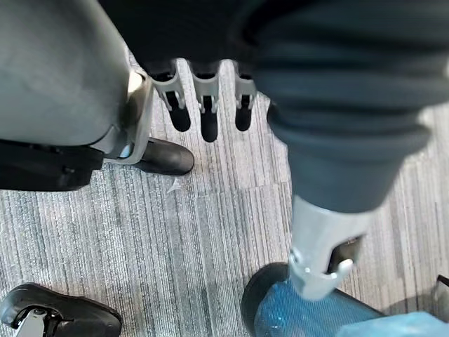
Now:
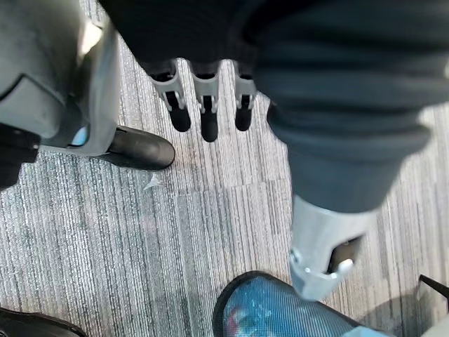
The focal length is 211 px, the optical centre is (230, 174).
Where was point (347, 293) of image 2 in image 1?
[360, 290]
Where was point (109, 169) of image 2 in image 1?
[139, 175]
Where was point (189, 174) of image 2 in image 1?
[207, 177]
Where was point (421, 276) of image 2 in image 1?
[439, 276]
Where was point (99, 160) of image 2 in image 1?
[131, 167]
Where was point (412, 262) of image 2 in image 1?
[430, 262]
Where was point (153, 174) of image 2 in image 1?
[176, 178]
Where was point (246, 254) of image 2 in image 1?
[260, 251]
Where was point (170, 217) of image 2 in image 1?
[191, 216]
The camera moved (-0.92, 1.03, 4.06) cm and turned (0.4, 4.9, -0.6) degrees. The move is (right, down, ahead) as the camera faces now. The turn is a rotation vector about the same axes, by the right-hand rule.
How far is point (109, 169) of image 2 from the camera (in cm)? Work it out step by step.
In image 1: (139, 175)
Lens distortion: small
Without the rotation = (139, 175) rotated by (-0.4, -4.9, 0.6) degrees = (117, 175)
Parallax in x = 117 - 109 = 8 px, too small to triangulate
Estimated depth ≈ 36.8 cm
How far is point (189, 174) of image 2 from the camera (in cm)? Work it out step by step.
In image 1: (207, 177)
Lens distortion: small
Without the rotation = (207, 177) rotated by (-0.4, -4.9, 0.6) degrees = (188, 178)
Parallax in y = 178 - 174 = 4 px, too small to triangulate
Estimated depth ≈ 42.2 cm
